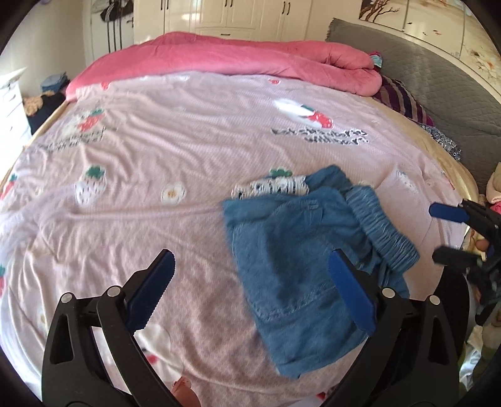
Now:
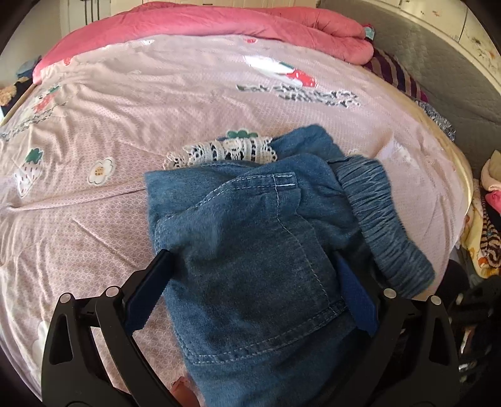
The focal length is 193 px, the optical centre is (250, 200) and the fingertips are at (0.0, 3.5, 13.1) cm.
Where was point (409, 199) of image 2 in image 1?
[407, 217]
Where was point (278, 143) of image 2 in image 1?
[308, 180]
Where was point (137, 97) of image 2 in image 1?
[191, 134]
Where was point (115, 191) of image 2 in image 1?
[192, 210]
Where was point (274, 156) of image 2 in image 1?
[307, 189]
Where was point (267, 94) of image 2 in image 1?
[295, 137]
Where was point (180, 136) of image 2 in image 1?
[236, 172]
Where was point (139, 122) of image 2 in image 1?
[199, 157]
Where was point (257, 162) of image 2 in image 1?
[296, 194]
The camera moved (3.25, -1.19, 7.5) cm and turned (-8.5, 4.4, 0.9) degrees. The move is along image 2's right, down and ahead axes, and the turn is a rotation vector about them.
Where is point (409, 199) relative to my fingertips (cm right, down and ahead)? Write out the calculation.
In image 1: (407, 217)
Lens distortion: too large to triangulate
Estimated depth ≈ 19.6 cm
Right of the camera ≈ 21.6 cm
Down from the camera ≈ -0.1 cm
From the fingertips = (right, down, depth) - fingertips = (21.6, -0.1, 19.6) - (0.0, 3.5, 13.1) = (21.6, -3.6, 6.5) cm
Would closing now pinch that exact spot? no
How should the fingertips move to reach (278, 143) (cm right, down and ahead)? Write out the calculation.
In image 1: (308, 180)
Lens distortion: too large to triangulate
Estimated depth ≈ 15.4 cm
Right of the camera ≈ 2.3 cm
Down from the camera ≈ -4.7 cm
From the fingertips = (right, down, depth) - fingertips = (2.3, -4.7, 15.4) - (0.0, 3.5, 13.1) = (2.3, -8.2, 2.3) cm
Would closing now pinch that exact spot? no
